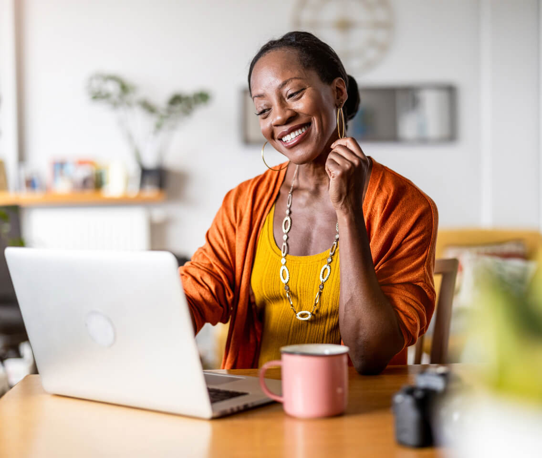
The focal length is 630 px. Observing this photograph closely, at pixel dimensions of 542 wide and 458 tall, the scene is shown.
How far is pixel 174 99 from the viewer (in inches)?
155

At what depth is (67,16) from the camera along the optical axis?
13.4 ft

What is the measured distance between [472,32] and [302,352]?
3.95 meters

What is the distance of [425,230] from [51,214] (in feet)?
11.0

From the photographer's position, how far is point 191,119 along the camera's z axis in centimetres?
413

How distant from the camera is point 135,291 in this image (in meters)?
0.76

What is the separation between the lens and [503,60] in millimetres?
4168

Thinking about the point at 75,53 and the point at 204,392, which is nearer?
the point at 204,392

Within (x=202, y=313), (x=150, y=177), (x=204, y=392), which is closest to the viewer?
(x=204, y=392)

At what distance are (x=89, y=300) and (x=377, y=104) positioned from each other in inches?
141

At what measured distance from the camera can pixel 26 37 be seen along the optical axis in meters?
4.08

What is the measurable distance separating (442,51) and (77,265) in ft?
12.7

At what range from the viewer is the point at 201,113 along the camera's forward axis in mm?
4137

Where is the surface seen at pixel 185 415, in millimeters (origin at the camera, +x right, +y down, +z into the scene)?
(-107, 234, 786)

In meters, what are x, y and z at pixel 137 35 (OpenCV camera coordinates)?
(-0.87, -1.27, 4.10)

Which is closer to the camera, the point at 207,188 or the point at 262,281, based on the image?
the point at 262,281

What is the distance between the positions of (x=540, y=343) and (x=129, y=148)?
13.1 feet

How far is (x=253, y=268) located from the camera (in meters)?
1.41

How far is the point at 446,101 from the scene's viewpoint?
4184 millimetres

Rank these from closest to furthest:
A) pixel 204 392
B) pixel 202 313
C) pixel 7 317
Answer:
1. pixel 204 392
2. pixel 202 313
3. pixel 7 317

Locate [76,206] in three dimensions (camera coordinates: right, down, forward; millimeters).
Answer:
(-1285, -147, 4141)

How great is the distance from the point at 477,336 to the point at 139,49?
13.3 ft

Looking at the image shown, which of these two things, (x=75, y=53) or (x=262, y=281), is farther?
(x=75, y=53)
